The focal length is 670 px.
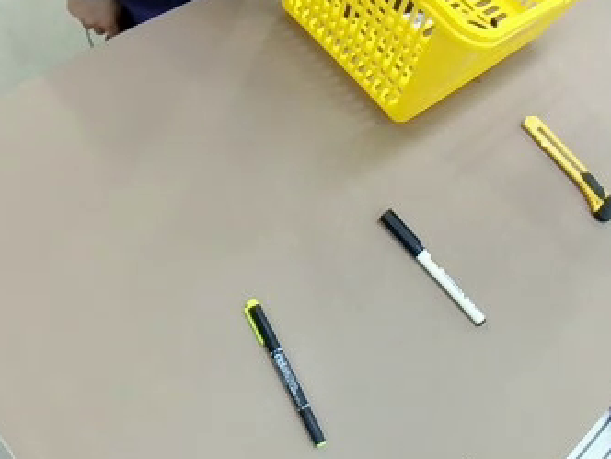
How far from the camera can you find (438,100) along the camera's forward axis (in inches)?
27.04

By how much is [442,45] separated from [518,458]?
0.366 meters

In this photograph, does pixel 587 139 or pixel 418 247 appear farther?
pixel 587 139

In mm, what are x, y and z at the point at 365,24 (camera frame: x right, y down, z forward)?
(58, -189, 599)

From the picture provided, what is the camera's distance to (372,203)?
2.069 feet

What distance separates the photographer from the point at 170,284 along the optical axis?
0.549 metres

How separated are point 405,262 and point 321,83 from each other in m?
0.204

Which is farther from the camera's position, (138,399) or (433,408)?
(433,408)

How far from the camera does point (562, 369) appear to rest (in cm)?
61.2

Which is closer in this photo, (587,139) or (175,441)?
(175,441)

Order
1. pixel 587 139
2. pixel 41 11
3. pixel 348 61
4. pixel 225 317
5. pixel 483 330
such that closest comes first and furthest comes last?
pixel 225 317 → pixel 483 330 → pixel 348 61 → pixel 587 139 → pixel 41 11

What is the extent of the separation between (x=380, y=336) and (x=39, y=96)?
1.267 ft

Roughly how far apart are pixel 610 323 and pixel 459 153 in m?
0.238

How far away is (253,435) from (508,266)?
30.5 cm

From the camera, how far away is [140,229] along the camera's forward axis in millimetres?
563

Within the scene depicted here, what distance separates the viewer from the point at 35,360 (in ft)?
1.623

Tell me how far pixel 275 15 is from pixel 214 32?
0.240ft

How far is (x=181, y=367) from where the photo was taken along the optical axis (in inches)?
20.58

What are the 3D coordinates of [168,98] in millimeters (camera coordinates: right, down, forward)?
(-129, -127, 624)

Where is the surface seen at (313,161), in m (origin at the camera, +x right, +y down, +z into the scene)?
(0.008, -0.065, 0.634)

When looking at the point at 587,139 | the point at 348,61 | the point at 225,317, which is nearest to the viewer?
the point at 225,317

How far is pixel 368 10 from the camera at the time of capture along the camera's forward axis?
0.579 metres

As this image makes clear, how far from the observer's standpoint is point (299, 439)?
522 millimetres
